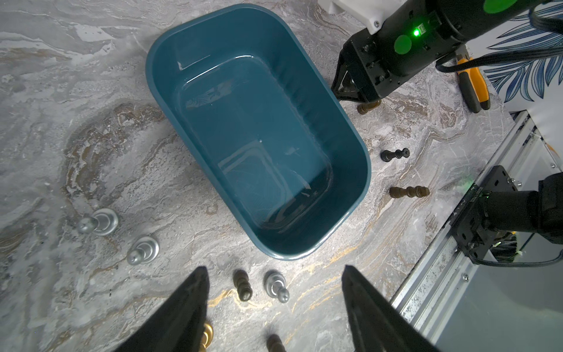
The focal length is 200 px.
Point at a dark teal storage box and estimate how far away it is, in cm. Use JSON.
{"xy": [249, 104], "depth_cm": 25.9}
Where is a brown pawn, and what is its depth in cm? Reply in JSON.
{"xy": [419, 191], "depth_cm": 26.9}
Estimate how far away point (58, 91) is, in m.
0.204
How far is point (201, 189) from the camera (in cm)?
23.0
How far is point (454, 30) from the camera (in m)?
0.162
